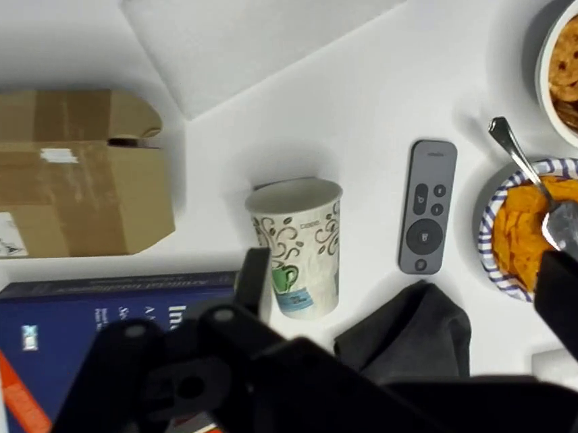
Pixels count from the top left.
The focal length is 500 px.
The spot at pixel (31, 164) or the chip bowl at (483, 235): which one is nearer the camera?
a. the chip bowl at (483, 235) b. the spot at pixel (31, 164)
b.
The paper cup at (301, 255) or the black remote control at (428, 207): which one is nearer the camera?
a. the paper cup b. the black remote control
a.
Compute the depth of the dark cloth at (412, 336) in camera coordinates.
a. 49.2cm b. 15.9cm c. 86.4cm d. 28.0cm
a.
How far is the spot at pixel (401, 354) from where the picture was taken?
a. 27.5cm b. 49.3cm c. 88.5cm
b.
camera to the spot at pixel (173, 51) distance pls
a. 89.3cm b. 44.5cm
b.
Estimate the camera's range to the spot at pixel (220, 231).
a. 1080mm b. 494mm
b.
